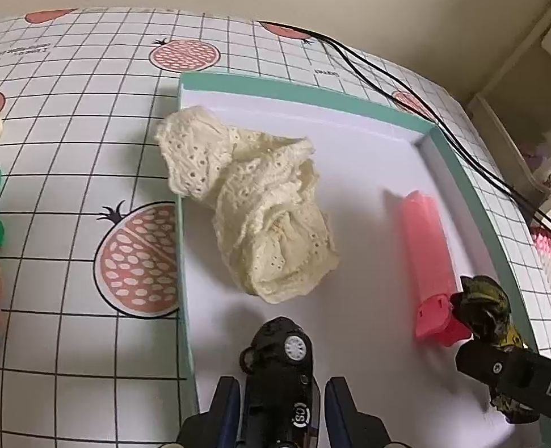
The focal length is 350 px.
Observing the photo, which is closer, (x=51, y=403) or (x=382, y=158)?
(x=51, y=403)

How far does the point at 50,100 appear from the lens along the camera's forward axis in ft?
0.71

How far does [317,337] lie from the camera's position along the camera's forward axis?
172 millimetres

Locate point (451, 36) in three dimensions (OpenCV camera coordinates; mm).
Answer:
(264, -307, 437)

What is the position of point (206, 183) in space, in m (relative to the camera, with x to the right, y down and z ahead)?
(-0.031, -0.019, 0.155)

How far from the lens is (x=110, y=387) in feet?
0.42

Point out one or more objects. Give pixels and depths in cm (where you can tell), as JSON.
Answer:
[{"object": "cream lace cloth", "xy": [257, 208]}, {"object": "black toy car", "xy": [277, 413], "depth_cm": 11.1}]

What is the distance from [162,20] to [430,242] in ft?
1.15

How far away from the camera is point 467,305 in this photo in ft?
0.52

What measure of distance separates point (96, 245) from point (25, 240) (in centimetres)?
4.4

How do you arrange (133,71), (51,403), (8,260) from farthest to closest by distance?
(133,71)
(8,260)
(51,403)

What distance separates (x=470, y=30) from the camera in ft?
1.39

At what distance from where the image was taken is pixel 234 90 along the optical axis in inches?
9.56

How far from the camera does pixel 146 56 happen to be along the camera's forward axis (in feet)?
0.91

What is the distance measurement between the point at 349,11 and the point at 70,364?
49.7 cm

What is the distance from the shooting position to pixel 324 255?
18.0 cm

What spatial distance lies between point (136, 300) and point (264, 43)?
12.19 inches

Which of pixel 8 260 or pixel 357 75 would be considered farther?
pixel 357 75
